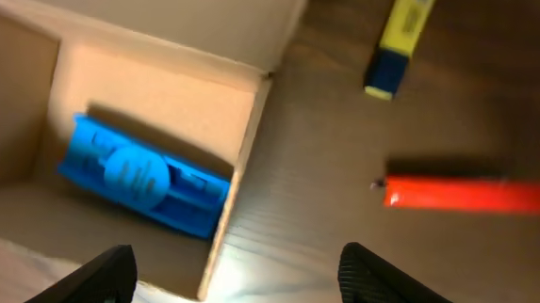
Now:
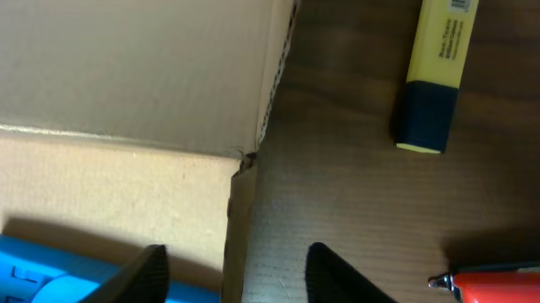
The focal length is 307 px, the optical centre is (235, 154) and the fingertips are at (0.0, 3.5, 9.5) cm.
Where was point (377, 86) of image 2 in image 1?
[360, 49]
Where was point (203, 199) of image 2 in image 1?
[226, 116]
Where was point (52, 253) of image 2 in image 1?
[123, 131]
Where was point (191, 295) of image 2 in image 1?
[210, 173]
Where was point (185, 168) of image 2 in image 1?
[218, 91]
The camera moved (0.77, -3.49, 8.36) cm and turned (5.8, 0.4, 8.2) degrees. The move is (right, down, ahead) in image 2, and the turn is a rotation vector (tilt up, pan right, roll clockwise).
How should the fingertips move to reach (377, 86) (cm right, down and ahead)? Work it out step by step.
In image 1: (360, 49)
Lens distortion: small
Without the rotation = (360, 49) rotated by (-5.8, -0.4, -8.2) degrees = (340, 67)
Disparity in x = 340 - 377 = -37 px
Pixels from centre = 340 - 235 = 105 px
Depth = (focal length * move right - pixels from centre * move ahead) / disparity = (307 * 0.77 - 105 * 8.36) / (-37) = (236.39 - 877.8) / (-37) = -641.41 / (-37) = 17.3 cm
Right of the camera = (x - centre x) * depth / focal length = (377 - 235) * 17.3 / 307 = 8.0 cm
Down from the camera = (y - centre y) * depth / focal length = (86 - 154) * 17.3 / 307 = -3.8 cm
From the fingertips = (right, down, depth) - fingertips = (8.0, -3.8, 17.3) - (0.0, 3.5, 9.5) = (8.0, -7.3, 7.8) cm
Would closing now pinch that exact spot? no
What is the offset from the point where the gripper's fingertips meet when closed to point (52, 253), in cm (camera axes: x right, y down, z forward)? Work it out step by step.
In image 1: (123, 131)
Lens distortion: small
Without the rotation = (123, 131) rotated by (-5.8, -0.4, -8.2) degrees = (121, 178)
Disparity in y = 178 - 253 = -75 px
Pixels from centre = 178 - 154 = 24 px
Depth = (focal length * move down - pixels from centre * move ahead) / disparity = (307 * (-3.49) - 24 * 8.36) / (-75) = (-1071.43 - 200.64) / (-75) = -1272.07 / (-75) = 17.0 cm
Right of the camera = (x - centre x) * depth / focal length = (52 - 235) * 17.0 / 307 = -10.1 cm
Down from the camera = (y - centre y) * depth / focal length = (253 - 154) * 17.0 / 307 = 5.5 cm
From the fingertips = (right, down, depth) - fingertips = (-10.1, 5.5, 17.0) - (0.0, 3.5, 9.5) = (-10.1, 2.0, 7.5) cm
Would closing now pinch that exact spot? no
